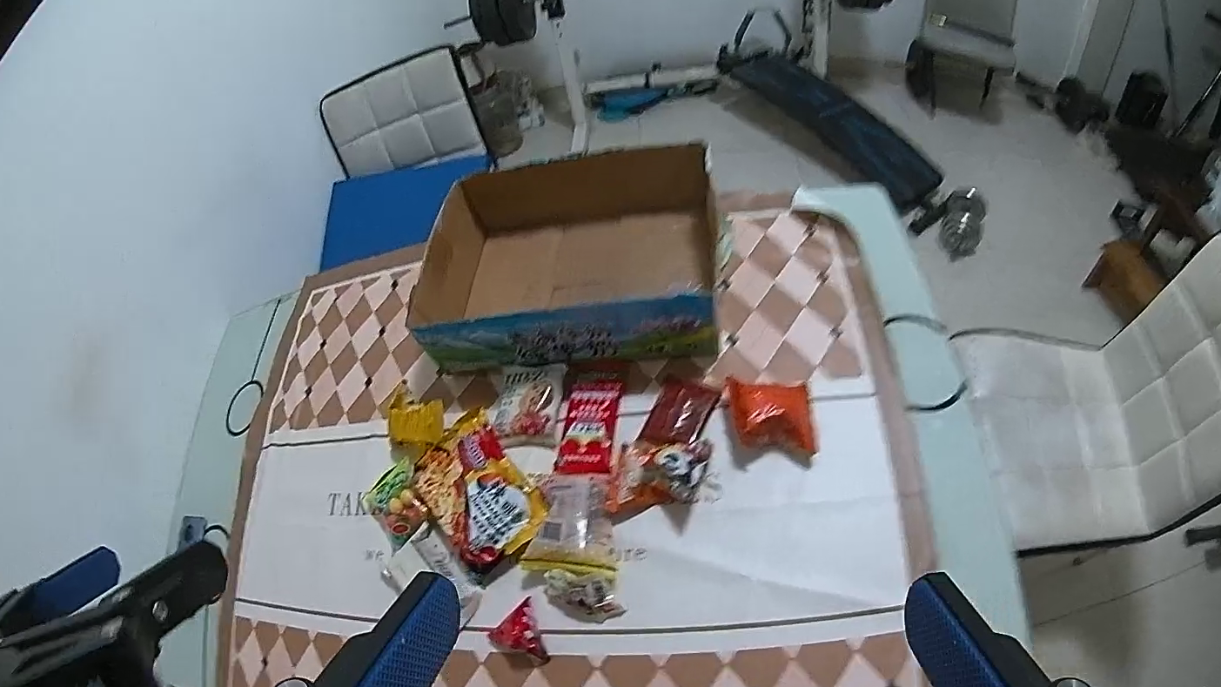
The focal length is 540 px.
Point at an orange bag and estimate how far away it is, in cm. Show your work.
Location: (770, 417)
Edges: (730, 419), (815, 425)
Span in pixels = sqrt((815 - 730)^2 + (425 - 419)^2) = 85 px
True span ≈ 8.5 cm
Depth = focal length * true span / span in pixels = 540 * 8.5 / 85 = 54.0 cm
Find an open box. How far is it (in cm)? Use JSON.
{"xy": [573, 259], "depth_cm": 66.7}
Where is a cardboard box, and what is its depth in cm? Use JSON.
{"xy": [567, 336], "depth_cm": 55.0}
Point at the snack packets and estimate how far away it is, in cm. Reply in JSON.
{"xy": [591, 475], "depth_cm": 53.3}
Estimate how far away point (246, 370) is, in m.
0.685
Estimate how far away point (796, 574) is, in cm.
47.3
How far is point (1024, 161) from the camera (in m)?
1.767
